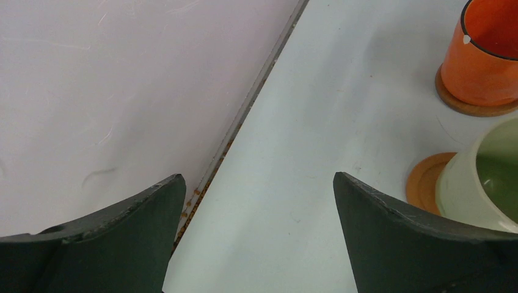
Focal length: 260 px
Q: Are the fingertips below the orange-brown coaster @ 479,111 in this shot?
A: yes
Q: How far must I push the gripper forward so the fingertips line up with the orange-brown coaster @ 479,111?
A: 12.5 centimetres
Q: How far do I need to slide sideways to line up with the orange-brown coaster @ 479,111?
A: right 23.4 centimetres
